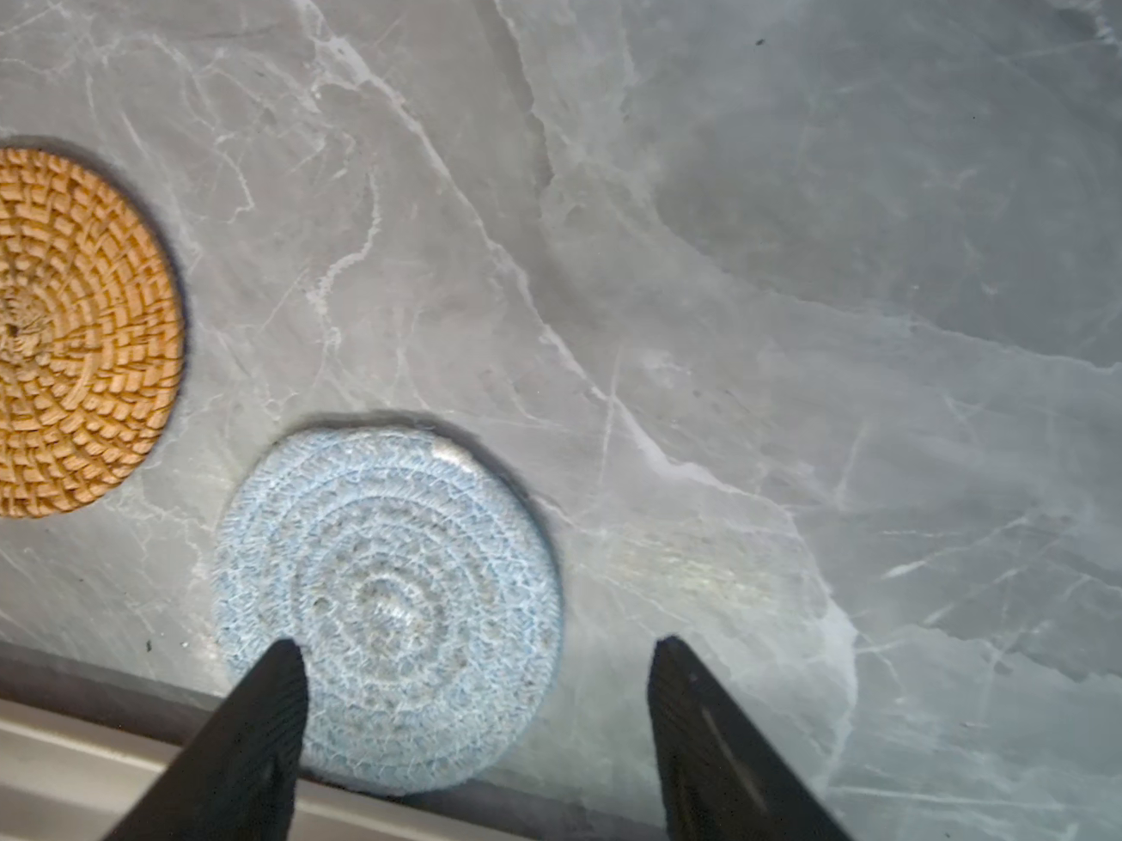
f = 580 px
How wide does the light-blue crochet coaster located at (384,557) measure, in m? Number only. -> 0.108
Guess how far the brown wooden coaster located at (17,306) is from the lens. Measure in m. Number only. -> 0.181
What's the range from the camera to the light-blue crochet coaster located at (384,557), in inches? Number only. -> 7.0
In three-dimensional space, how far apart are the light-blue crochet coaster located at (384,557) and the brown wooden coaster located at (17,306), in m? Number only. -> 0.136
